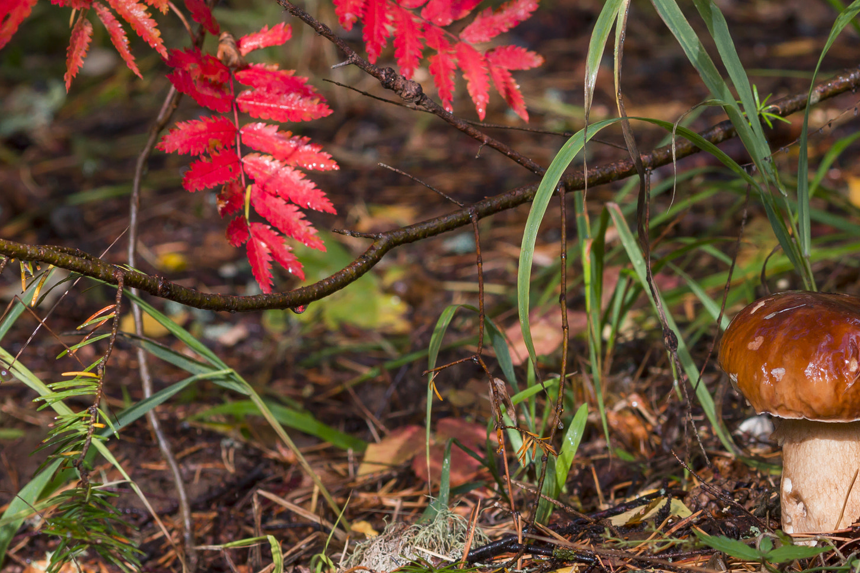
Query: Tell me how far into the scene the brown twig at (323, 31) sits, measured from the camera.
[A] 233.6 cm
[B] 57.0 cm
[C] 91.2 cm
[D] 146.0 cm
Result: B
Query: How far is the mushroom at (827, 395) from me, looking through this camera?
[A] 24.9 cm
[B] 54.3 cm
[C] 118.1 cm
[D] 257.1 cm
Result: B
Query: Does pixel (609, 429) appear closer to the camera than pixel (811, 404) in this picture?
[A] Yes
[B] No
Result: B
